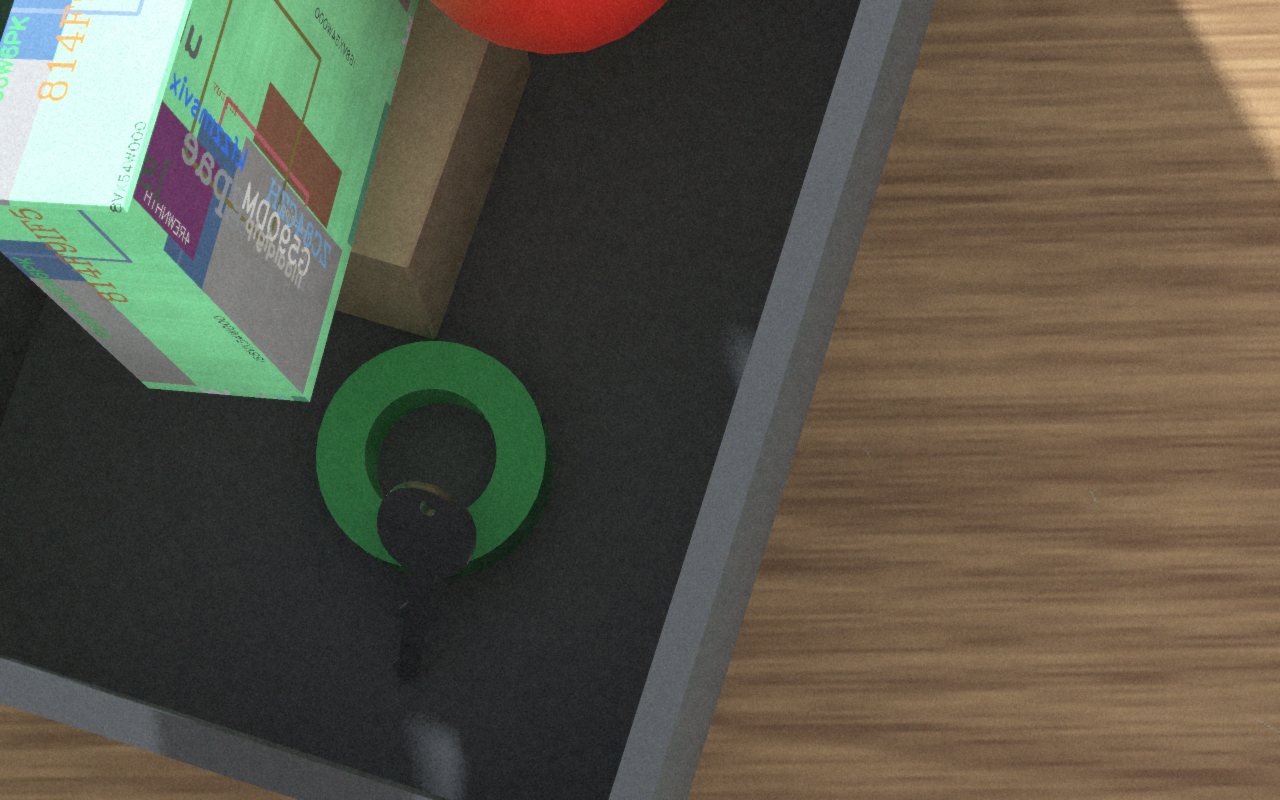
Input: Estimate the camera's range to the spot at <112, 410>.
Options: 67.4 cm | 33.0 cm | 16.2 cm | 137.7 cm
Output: 67.4 cm
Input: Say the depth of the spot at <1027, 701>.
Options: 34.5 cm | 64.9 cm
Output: 64.9 cm
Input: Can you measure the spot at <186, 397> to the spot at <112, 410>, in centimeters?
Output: 1.9 cm
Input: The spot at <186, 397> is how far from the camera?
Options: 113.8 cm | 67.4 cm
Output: 67.4 cm
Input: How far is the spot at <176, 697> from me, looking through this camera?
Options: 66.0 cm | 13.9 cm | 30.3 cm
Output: 66.0 cm
